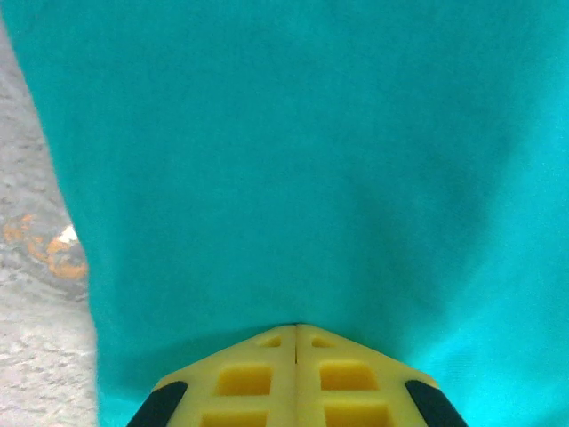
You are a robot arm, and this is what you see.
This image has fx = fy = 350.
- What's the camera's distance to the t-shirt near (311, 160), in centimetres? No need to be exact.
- 7 cm.
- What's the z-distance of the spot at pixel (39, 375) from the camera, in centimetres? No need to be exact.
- 9 cm.
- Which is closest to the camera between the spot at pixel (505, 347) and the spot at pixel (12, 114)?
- The spot at pixel (12, 114).
